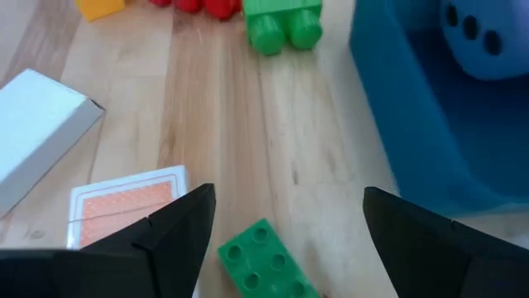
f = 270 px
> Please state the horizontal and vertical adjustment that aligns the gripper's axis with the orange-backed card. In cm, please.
Left: 9.1 centimetres, down: 2.9 centimetres
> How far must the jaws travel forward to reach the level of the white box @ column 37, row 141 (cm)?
6.6 centimetres
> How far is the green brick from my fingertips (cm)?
5.6 centimetres
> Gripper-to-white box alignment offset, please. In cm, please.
Left: 15.6 centimetres, up: 0.0 centimetres
